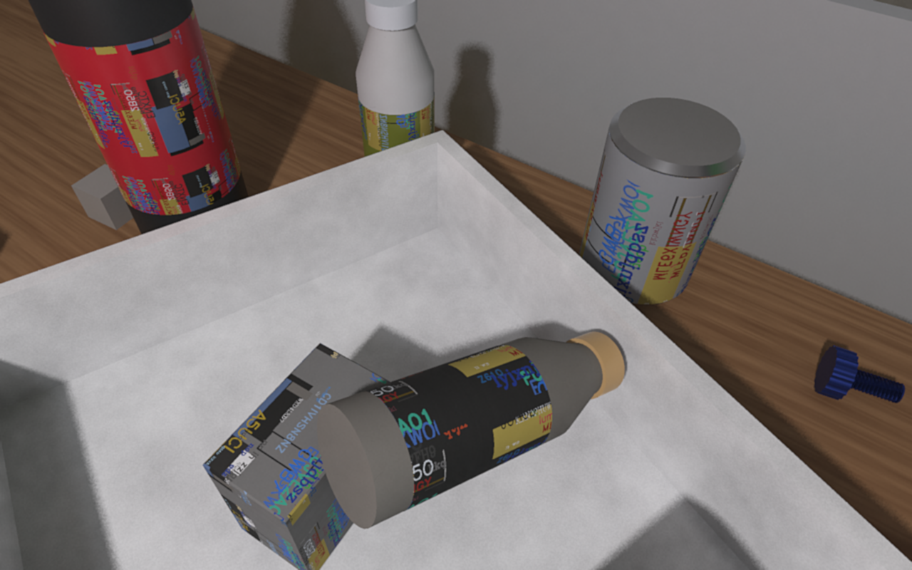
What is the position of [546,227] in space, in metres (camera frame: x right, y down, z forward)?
(0.049, -0.031, 0.336)

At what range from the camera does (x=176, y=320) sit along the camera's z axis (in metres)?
0.36

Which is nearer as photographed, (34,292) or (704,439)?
(704,439)

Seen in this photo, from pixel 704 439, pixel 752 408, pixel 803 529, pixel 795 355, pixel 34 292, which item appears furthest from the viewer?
pixel 795 355

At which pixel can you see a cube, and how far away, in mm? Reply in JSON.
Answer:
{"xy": [102, 198], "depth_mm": 417}

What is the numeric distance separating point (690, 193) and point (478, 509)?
196mm

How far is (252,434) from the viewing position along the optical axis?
0.832 feet

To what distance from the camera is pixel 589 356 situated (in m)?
0.28

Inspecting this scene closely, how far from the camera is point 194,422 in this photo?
0.33 meters

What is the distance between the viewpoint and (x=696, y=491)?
11.74 inches

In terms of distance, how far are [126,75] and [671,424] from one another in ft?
1.07

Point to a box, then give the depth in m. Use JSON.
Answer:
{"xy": [289, 463], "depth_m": 0.245}

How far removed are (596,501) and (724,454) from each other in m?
0.07

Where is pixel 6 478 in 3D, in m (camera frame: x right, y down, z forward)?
(-0.224, 0.096, 0.308)

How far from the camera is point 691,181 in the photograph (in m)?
0.32

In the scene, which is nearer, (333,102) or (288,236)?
(288,236)

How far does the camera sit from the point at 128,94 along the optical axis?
328 mm

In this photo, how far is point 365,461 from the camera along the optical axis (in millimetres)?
208

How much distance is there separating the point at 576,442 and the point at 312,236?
0.20 m
